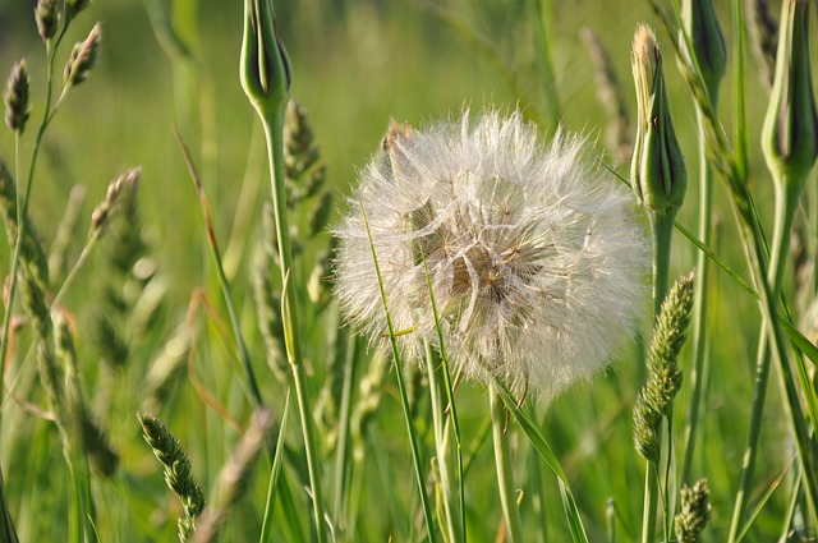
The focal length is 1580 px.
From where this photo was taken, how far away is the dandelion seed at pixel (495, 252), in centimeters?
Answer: Approximately 46.3 centimeters.
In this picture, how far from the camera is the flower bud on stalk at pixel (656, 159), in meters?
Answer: Approximately 0.414 meters.
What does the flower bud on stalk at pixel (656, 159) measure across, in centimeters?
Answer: Approximately 1.4 centimeters.
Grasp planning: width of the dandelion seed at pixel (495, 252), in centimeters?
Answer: Approximately 9.0 centimeters.
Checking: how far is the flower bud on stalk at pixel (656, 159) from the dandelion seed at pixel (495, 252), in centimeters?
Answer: Approximately 6.8 centimeters.
